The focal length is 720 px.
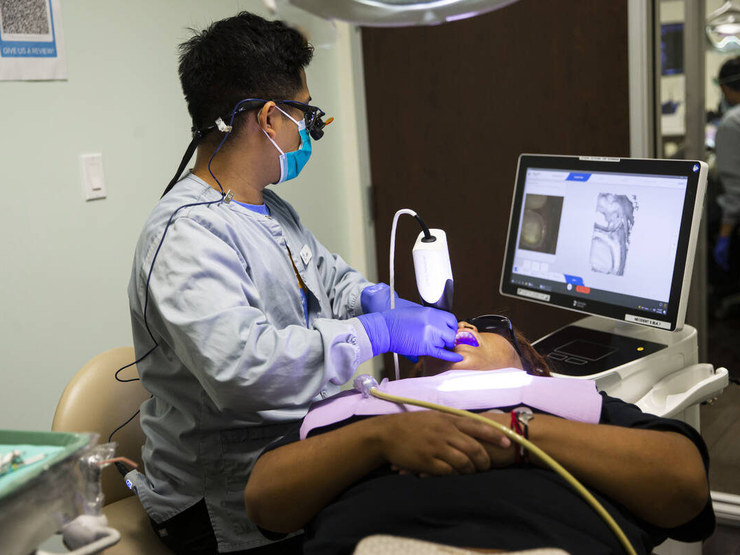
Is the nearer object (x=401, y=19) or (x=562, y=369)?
(x=401, y=19)

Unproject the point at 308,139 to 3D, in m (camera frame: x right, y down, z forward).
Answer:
(-0.14, -0.31, 1.60)

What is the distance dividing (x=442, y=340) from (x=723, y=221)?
237 cm

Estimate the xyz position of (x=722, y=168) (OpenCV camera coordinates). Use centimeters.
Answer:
(147, -45, 302)

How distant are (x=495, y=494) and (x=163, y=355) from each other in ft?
2.40

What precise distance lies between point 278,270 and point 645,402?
2.81ft

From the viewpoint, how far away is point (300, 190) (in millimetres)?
2843

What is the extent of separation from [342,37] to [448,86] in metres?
0.51

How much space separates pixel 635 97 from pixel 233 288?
163 centimetres

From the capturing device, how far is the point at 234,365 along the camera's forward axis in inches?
48.4

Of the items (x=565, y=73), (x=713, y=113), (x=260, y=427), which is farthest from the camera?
(x=713, y=113)

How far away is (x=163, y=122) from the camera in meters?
2.31

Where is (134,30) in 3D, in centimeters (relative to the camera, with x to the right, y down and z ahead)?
(-72, -75, 220)

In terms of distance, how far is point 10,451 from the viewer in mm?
942

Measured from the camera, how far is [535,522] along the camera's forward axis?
1006mm

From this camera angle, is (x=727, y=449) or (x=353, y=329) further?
(x=727, y=449)

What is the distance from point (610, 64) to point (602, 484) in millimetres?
1718

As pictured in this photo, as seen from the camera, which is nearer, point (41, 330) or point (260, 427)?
point (260, 427)

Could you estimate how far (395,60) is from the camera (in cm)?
287

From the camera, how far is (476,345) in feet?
4.74

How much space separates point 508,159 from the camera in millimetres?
2685

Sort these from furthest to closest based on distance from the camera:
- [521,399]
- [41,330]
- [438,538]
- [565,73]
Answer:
[565,73]
[41,330]
[521,399]
[438,538]

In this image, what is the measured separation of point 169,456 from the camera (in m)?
1.45
